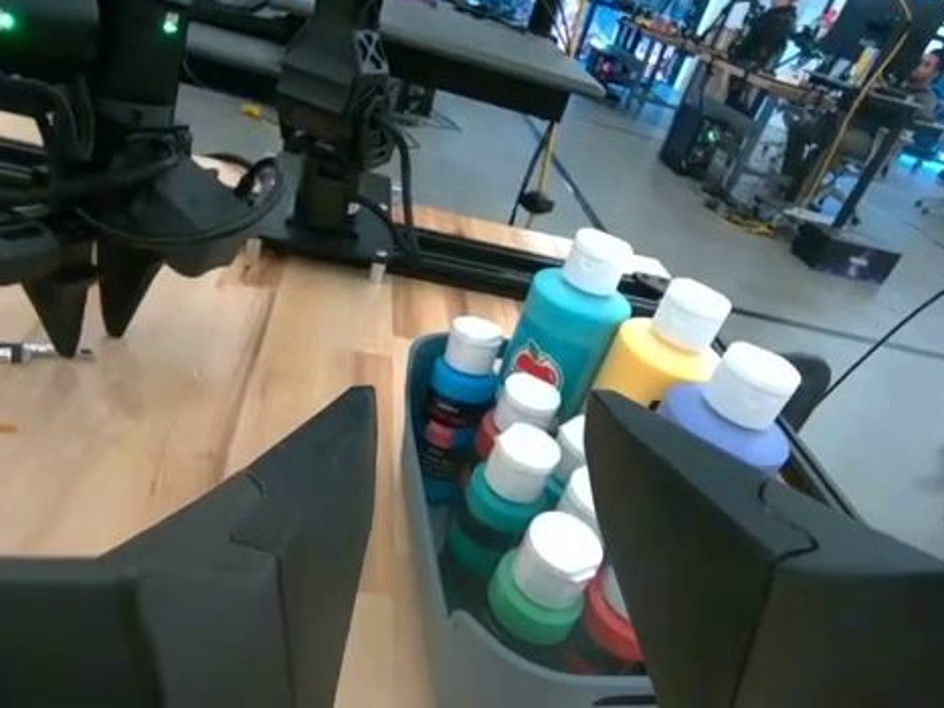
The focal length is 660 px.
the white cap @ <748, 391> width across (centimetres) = 2.6
